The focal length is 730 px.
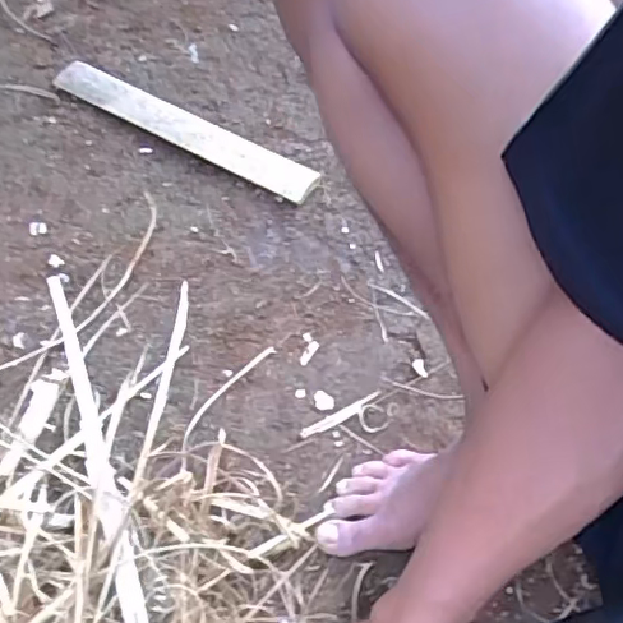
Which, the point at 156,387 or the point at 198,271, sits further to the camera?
the point at 198,271

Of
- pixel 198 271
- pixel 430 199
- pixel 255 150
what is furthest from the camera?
pixel 255 150

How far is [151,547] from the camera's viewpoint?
21.63 inches

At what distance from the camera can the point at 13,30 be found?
90.7 centimetres

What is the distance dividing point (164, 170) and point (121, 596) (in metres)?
0.461

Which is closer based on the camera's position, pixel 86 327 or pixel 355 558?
pixel 355 558

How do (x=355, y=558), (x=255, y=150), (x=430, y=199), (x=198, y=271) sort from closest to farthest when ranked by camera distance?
(x=430, y=199) → (x=355, y=558) → (x=198, y=271) → (x=255, y=150)

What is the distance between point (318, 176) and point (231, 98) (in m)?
0.176

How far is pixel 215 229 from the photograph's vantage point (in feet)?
2.498

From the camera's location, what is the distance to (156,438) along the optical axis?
2.081ft

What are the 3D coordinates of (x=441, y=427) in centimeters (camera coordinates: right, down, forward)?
(11.7, 10.5, 66.4)

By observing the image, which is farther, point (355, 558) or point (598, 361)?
point (355, 558)

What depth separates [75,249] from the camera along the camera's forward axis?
74.5 centimetres

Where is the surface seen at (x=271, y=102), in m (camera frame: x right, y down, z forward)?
(-0.047, -0.246, 0.871)

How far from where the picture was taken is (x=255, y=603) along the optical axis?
562mm

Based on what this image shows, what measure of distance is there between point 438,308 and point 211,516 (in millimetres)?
267

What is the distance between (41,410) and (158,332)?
12.6 centimetres

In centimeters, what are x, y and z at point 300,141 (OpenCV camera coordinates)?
(-1.2, -19.1, 82.9)

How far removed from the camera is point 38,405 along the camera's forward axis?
2.122ft

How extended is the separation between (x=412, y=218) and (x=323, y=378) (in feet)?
0.974

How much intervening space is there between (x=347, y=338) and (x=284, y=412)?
0.327 ft

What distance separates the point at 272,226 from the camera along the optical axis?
0.769 metres

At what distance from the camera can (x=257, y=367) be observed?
0.679 metres
